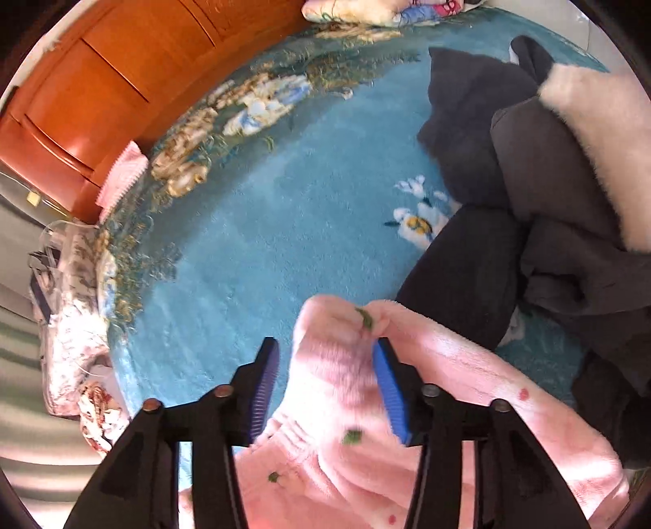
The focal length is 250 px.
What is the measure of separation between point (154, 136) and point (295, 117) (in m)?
0.537

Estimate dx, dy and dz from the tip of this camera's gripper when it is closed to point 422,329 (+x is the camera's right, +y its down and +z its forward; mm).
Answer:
(54, -7, 2)

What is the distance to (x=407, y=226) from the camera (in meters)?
0.231

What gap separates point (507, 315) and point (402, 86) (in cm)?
37.4

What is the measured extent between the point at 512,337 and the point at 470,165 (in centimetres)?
15.5

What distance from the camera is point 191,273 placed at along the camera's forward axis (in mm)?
304

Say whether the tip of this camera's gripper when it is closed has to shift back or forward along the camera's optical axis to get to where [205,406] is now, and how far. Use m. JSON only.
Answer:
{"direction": "back", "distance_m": 0.063}

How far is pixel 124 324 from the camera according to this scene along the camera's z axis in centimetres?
33.1

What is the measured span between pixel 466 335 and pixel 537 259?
8.4cm

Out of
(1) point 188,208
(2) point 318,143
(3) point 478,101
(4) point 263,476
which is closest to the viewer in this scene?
(4) point 263,476

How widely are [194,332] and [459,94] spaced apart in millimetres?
447

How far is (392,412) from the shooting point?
78 millimetres

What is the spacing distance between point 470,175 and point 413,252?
0.092 m

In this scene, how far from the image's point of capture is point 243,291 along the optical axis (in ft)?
0.874

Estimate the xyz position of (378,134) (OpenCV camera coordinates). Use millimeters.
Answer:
(71, -187, 280)

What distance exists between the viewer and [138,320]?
1.042 feet

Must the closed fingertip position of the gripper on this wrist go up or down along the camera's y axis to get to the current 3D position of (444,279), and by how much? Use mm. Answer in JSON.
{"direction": "up", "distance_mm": 35}

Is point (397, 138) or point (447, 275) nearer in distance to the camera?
point (447, 275)

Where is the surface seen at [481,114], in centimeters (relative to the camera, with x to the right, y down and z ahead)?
(17.4, -18.1, 18.9)

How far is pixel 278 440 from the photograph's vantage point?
0.176 metres

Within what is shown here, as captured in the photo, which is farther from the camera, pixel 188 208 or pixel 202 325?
pixel 188 208

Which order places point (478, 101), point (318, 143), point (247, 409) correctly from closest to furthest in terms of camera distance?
point (247, 409) → point (478, 101) → point (318, 143)

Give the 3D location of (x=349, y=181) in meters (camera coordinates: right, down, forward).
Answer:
(0.029, -0.111, 0.270)

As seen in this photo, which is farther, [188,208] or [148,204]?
[148,204]

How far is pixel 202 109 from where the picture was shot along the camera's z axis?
1.676 ft

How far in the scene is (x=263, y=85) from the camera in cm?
44.0

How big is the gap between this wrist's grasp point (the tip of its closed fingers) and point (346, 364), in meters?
0.016
